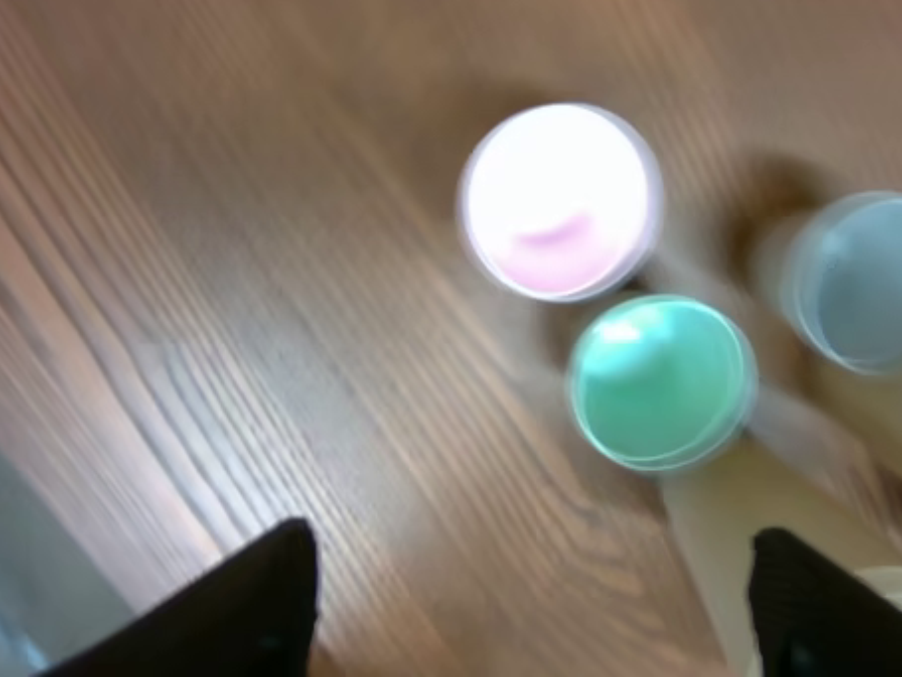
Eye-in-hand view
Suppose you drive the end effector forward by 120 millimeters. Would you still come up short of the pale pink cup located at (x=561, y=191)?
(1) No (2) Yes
(2)
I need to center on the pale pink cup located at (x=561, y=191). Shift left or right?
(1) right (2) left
(1)
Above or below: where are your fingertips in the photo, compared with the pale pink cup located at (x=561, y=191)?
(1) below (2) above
(1)
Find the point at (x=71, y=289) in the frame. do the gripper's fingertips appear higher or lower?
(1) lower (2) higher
(1)
